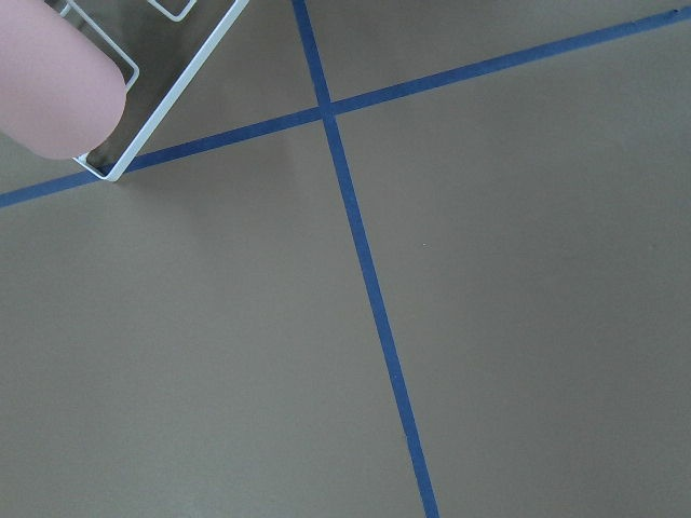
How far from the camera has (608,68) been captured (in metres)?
0.37

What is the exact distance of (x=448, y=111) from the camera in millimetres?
372

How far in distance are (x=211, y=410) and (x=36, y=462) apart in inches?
5.72

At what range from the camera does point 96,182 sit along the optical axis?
38.2 cm

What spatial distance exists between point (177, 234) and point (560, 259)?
28.8 centimetres

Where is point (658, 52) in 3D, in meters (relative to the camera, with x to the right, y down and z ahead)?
(0.228, -0.153, 0.365)

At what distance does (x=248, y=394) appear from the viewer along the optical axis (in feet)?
1.26

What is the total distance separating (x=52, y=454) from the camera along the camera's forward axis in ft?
1.28

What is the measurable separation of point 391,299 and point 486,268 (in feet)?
0.24

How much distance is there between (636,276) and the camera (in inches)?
14.57

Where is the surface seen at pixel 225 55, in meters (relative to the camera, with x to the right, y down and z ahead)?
(-0.091, -0.155, 0.377)

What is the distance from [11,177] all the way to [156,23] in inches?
6.39

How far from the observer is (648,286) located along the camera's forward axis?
370 mm

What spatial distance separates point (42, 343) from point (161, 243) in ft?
0.40

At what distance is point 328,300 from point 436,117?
0.16m

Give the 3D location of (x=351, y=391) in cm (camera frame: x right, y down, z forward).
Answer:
(0.4, 9.8, 38.0)

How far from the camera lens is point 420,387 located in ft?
1.24

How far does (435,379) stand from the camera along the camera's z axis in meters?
0.38
